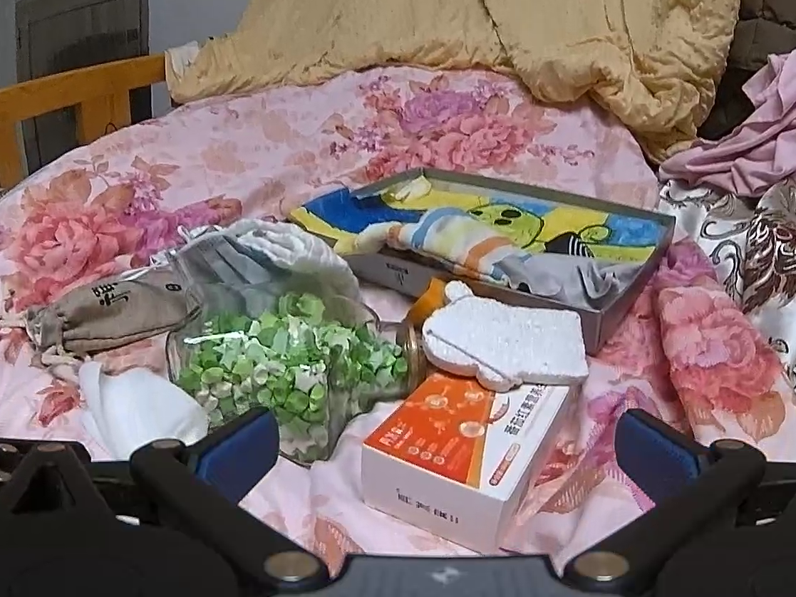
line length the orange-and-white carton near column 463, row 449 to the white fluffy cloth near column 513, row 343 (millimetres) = 80
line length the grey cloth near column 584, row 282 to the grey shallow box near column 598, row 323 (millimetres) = 47
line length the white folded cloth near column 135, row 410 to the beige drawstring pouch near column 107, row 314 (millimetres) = 120
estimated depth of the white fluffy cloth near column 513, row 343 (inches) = 11.9
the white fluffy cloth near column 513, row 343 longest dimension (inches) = 3.8
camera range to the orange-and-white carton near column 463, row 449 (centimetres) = 24.3
